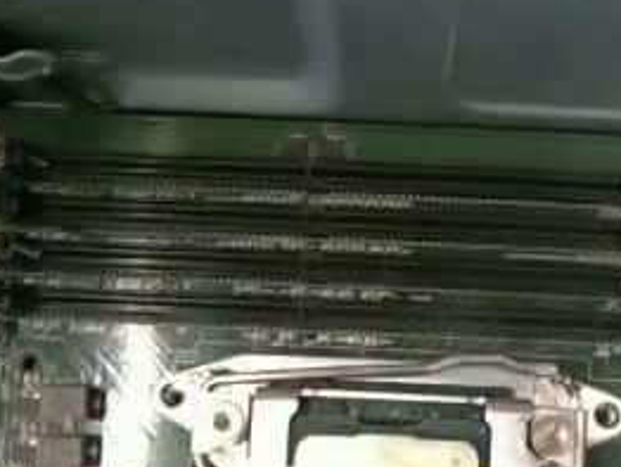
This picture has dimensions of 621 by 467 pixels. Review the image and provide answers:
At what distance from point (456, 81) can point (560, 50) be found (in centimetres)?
2.5

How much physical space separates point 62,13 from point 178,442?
0.088 m

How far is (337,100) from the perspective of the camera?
0.686 ft

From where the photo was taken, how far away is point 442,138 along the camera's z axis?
21.0 centimetres

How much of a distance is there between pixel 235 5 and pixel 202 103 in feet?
0.146

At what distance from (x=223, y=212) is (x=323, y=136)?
28mm

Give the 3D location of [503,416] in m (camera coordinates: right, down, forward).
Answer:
(0.040, 0.038, 0.192)

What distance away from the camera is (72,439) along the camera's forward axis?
7.78 inches

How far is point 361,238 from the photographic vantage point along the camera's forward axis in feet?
0.680

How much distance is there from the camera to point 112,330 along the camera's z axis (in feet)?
0.684

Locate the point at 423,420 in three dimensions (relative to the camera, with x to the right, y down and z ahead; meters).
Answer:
(0.024, 0.040, 0.196)

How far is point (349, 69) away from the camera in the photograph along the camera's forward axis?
0.637 feet

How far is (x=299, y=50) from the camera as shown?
191mm

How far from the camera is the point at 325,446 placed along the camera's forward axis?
19.2 centimetres

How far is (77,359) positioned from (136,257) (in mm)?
26

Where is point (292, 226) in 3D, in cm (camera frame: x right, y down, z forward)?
(-0.4, -0.1, 20.8)

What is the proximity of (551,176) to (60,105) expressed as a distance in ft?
0.359

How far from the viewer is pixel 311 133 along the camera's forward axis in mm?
213
